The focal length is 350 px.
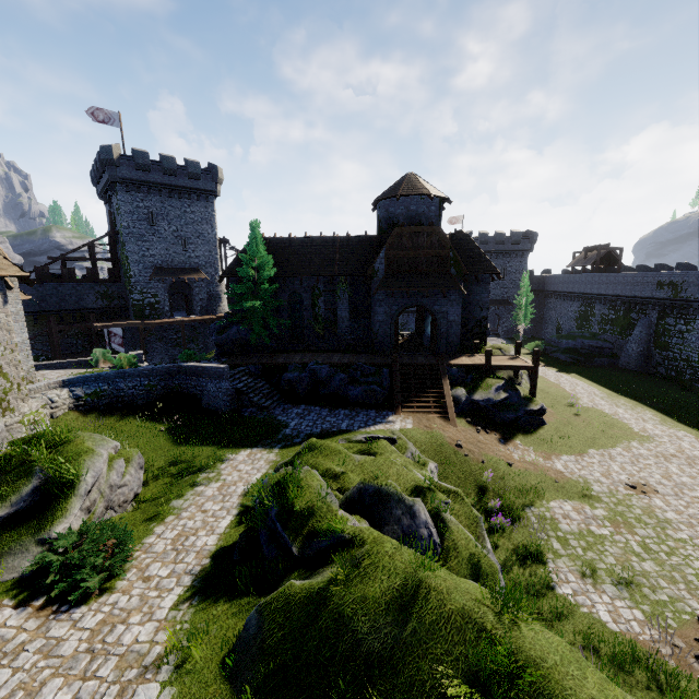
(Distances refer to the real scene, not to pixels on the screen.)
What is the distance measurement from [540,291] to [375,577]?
210 feet

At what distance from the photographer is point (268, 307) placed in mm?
26312

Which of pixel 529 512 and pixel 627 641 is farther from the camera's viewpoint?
pixel 529 512

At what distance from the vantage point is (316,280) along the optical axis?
27656mm

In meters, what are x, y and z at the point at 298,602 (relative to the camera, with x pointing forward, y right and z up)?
(6.61, -0.96, -4.78)

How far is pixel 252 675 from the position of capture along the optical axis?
5957 mm

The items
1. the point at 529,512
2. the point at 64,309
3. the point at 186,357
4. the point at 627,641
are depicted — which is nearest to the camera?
the point at 627,641

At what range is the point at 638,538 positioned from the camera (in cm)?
1299

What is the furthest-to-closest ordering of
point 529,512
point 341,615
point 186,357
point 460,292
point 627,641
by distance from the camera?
point 186,357
point 460,292
point 529,512
point 627,641
point 341,615

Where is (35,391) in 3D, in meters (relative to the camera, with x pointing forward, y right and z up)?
(17.11, -15.37, -2.06)

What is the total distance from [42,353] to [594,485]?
1822 inches

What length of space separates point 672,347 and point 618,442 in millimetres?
21286

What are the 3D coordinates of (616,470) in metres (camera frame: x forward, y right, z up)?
(17.59, 13.44, -6.08)

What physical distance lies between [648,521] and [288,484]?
14.6m

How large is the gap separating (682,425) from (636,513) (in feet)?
44.1

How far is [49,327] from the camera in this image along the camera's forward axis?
106 ft

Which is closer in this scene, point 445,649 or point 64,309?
point 445,649

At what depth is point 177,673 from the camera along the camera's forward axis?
6.20 m

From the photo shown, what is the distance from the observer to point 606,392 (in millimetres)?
29812

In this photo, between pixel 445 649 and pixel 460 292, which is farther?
pixel 460 292

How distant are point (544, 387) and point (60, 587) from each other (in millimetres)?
32954

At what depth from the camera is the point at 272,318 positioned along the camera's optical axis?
26047 mm

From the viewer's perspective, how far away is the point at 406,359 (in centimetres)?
2427
